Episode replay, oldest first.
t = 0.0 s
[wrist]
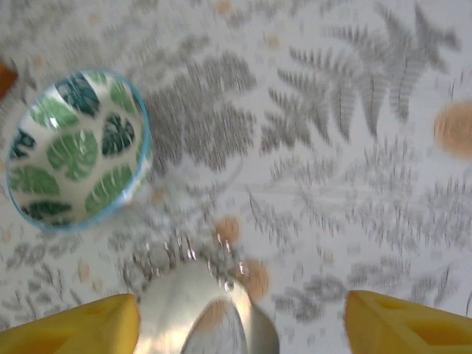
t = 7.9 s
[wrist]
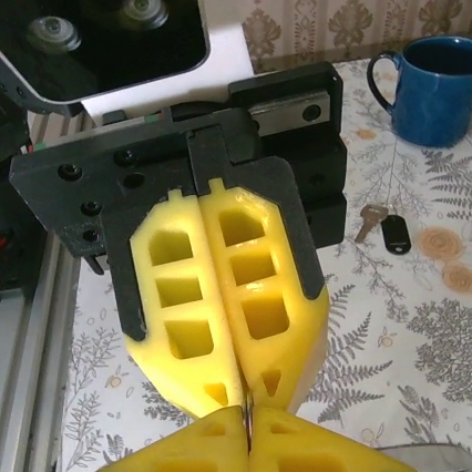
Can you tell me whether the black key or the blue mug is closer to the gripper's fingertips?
the black key

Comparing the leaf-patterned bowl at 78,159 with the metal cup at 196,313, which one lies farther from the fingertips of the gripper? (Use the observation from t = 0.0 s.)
the leaf-patterned bowl

